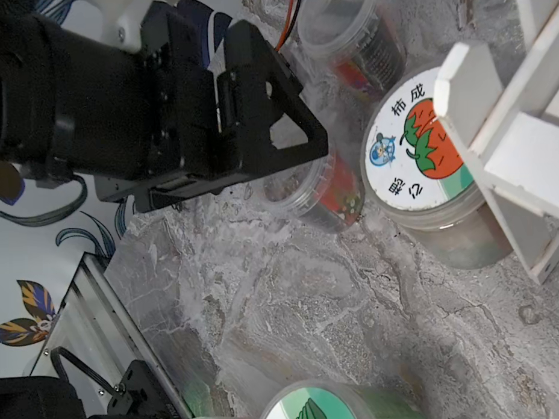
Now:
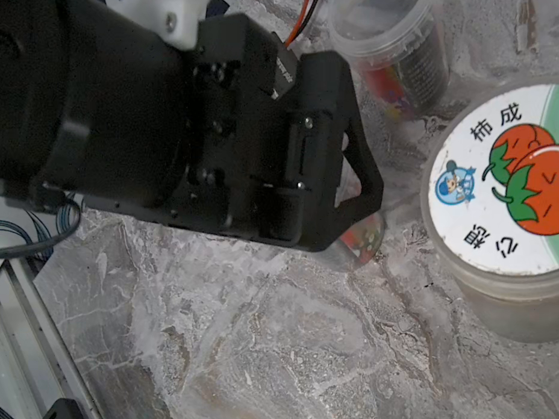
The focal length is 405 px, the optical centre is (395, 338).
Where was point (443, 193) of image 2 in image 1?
[375, 158]
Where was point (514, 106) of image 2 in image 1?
[419, 86]
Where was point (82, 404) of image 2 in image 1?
[150, 363]
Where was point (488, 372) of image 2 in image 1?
[442, 296]
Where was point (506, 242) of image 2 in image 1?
[415, 187]
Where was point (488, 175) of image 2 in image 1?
[403, 140]
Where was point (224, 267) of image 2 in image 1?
[245, 242]
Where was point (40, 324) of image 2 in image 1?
[113, 307]
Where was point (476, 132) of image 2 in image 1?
[395, 109]
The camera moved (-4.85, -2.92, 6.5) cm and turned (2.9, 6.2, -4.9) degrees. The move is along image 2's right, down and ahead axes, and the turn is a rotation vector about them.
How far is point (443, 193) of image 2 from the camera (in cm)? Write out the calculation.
In image 1: (375, 158)
Lens distortion: small, but non-square pixels can throw off triangulation
Depth by eye: about 16.7 cm
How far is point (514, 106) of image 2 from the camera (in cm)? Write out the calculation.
In image 1: (419, 86)
Lens distortion: small, but non-square pixels can throw off triangulation
Depth by eye: about 16.5 cm
